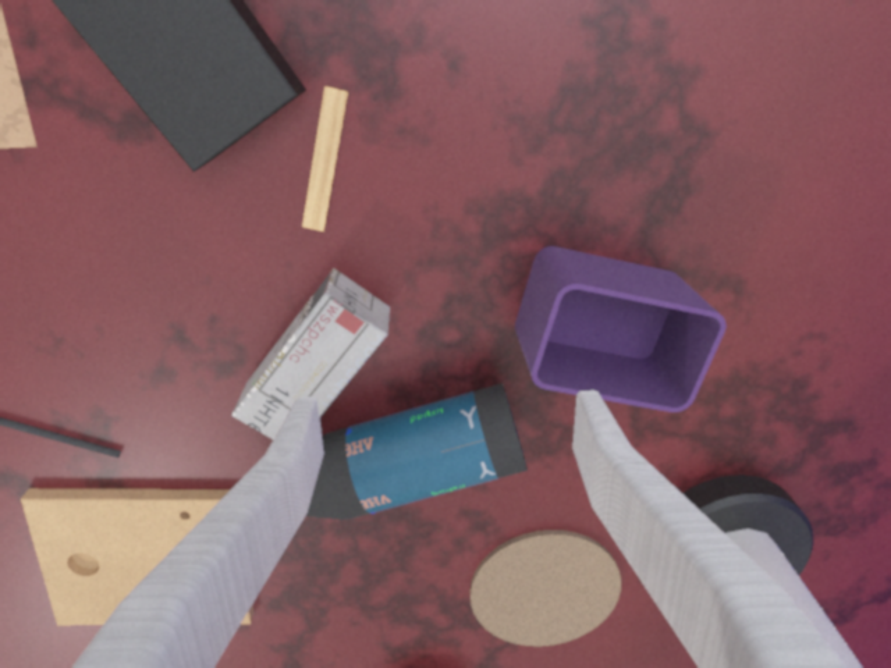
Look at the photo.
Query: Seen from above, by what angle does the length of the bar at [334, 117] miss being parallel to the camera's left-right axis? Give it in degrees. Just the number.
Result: 76
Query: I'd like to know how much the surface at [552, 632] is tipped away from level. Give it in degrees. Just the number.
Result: 0
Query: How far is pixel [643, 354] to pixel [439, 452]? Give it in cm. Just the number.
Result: 12
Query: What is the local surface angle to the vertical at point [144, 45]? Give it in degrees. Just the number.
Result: 90
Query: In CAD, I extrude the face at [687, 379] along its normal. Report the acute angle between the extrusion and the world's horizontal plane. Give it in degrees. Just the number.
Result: 0
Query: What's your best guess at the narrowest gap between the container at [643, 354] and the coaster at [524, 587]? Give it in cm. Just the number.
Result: 12
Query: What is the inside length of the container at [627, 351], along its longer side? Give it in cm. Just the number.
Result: 7
